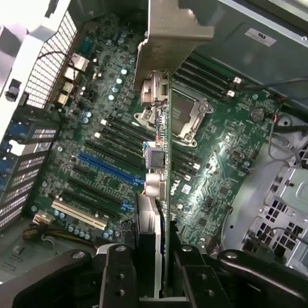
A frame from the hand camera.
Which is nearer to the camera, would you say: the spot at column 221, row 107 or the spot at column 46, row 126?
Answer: spot at column 46, row 126
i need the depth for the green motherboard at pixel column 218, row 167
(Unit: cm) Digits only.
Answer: 39.1
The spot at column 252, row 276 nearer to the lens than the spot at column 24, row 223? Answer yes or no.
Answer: Yes.
